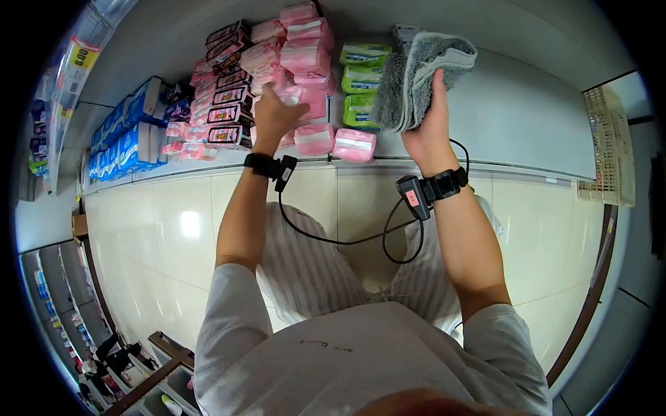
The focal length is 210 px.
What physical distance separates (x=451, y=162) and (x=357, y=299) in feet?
1.221

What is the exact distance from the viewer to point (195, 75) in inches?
20.76

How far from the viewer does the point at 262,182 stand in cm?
35.8

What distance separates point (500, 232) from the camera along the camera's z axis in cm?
34.5

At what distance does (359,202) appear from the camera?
749mm

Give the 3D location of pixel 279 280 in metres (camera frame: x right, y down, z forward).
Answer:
(-0.121, 0.141, 0.387)

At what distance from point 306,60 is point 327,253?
41.4cm

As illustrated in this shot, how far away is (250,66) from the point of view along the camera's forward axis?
0.430m

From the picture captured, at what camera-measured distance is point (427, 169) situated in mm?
289

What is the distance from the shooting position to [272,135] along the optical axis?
1.137 ft

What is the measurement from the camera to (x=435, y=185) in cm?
28.5

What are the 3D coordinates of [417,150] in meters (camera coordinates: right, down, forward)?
(0.111, -0.084, 0.291)

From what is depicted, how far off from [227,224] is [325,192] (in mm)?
482

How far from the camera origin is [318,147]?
47.1 cm

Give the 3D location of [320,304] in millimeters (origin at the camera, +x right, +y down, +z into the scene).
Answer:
(-44, 204, 414)
